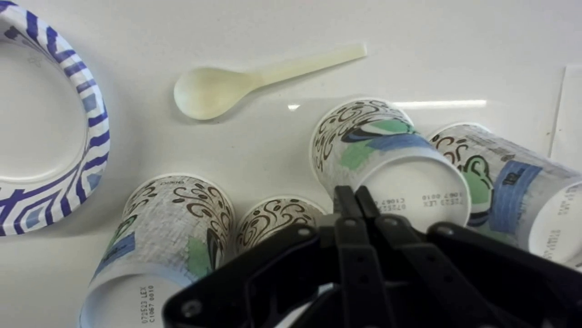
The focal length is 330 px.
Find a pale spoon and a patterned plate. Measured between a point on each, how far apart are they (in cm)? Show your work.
Pale spoon: at (213, 93), depth ≈ 24.4 cm
Patterned plate: at (97, 137), depth ≈ 21.5 cm
Gap in the image plane ≈ 7.6 cm
Depth gap = 24.4 − 21.5 = 2.9 cm
Total distance = √(gap in the image plane² + depth gap²) = √(7.6² + 2.9²) = 8.1 cm
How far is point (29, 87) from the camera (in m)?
0.229
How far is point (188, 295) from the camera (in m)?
0.089
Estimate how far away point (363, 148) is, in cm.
18.6
